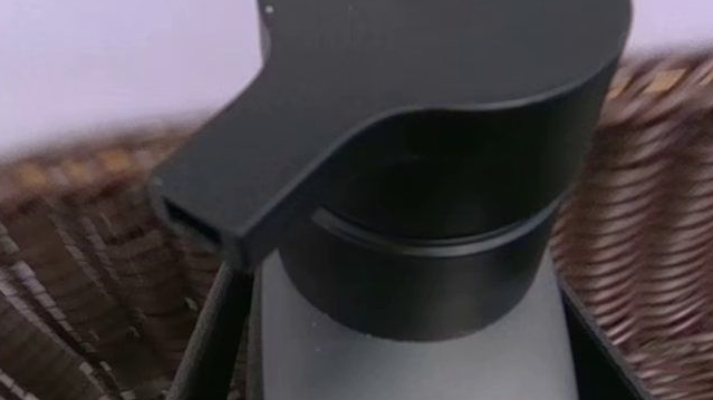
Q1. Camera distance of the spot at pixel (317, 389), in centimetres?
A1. 8.0 cm

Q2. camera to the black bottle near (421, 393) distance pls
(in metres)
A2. 0.079 m

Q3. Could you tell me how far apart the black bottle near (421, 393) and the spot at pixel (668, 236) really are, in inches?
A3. 5.9 in

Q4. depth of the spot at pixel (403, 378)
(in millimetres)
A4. 81 mm

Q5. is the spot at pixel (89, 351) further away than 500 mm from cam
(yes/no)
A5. No

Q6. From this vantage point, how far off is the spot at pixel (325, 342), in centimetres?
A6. 8.3 cm

